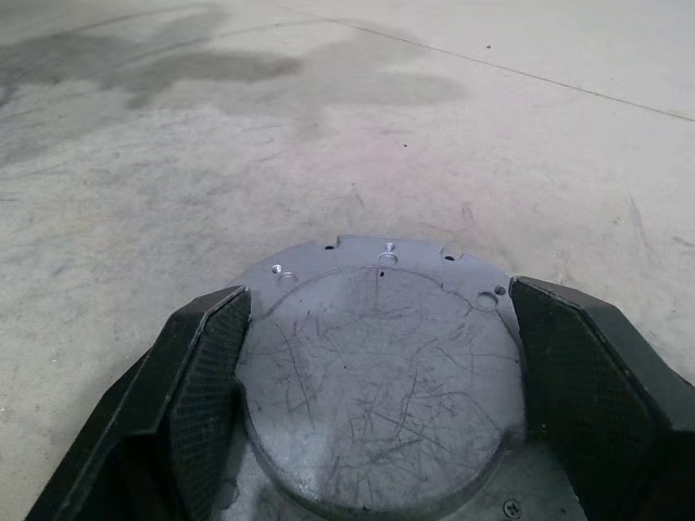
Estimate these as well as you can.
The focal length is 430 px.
Input: does pixel (395, 89) sit closer to the lens than pixel (115, 178) does
[A] Yes [B] No
Output: B
Input: Figure out whether pixel (639, 268) or pixel (584, 367) is nearer the camera.
[A] pixel (639, 268) [B] pixel (584, 367)
Output: B
Input: In this image, which is closer: pixel (593, 354) or pixel (140, 256)?
[A] pixel (593, 354) [B] pixel (140, 256)
Output: A
Input: Please tell me the depth of pixel (394, 164) as seen from the camera.
[A] 129mm [B] 83mm [C] 314mm [D] 201mm
Output: D
Input: need distance pixel (593, 354) to pixel (584, 367)
Output: 4mm
